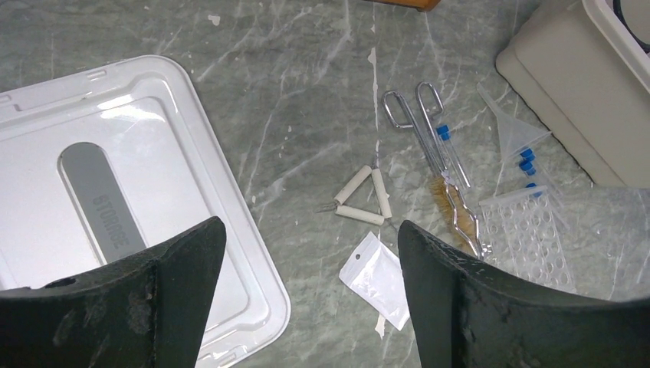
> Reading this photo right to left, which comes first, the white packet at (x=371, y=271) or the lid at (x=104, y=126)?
The white packet
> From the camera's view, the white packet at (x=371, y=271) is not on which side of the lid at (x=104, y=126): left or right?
Left
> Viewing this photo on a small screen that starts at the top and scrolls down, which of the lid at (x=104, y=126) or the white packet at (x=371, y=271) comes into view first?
The lid
